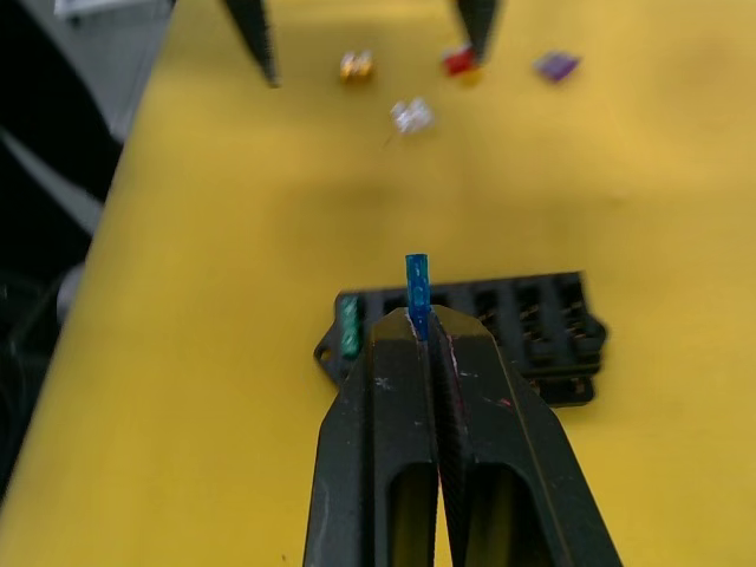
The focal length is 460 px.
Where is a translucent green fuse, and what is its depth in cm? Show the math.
Pixel: (347, 306)
Edge pixels: (349, 297), (351, 358)
Span in the image = √((351 - 349)² + (358 - 297)²) = 61 px
Real span ≈ 2.4 cm
Distance from the camera = focal length · real span / span in the image = 460 · 2.4 / 61 = 18.1 cm
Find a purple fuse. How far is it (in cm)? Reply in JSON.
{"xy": [555, 65], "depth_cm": 24.8}
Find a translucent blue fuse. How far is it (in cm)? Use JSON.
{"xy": [418, 288], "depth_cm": 9.4}
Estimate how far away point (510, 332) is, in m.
0.16
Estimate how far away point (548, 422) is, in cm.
6.6
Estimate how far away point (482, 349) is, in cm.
7.4
